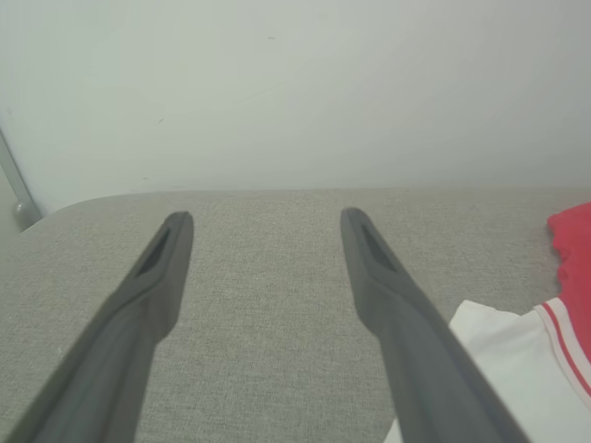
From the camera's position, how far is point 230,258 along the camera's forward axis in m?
0.34

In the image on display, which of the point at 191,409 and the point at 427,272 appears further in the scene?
the point at 427,272

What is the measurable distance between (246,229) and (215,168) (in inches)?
12.75

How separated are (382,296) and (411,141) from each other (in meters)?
0.57

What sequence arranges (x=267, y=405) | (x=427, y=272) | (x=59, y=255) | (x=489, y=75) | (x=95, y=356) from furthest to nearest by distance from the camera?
(x=489, y=75) → (x=59, y=255) → (x=427, y=272) → (x=267, y=405) → (x=95, y=356)

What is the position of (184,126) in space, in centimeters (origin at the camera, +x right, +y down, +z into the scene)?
(-19.4, -16.6, 63.9)

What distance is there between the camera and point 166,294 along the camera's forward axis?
0.08 meters

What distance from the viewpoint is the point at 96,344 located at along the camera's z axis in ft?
0.22

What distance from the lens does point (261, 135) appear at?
62.9cm

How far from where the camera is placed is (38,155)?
2.343 feet

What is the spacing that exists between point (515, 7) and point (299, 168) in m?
0.39

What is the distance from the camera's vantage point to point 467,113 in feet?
1.86

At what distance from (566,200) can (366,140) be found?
0.974ft

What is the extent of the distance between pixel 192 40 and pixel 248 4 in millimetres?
105

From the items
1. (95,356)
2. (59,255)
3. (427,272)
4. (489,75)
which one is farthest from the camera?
(489,75)

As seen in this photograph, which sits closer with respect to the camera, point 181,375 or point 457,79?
point 181,375

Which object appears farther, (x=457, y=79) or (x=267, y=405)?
(x=457, y=79)

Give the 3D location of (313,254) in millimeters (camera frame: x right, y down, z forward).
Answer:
(15, 29, 335)

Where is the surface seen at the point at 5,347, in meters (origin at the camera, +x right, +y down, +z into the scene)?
(-0.218, 0.095, 0.275)

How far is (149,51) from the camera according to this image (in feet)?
1.88

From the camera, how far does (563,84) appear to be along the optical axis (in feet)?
1.73

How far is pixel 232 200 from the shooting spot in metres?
0.45

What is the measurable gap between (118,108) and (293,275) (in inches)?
20.16
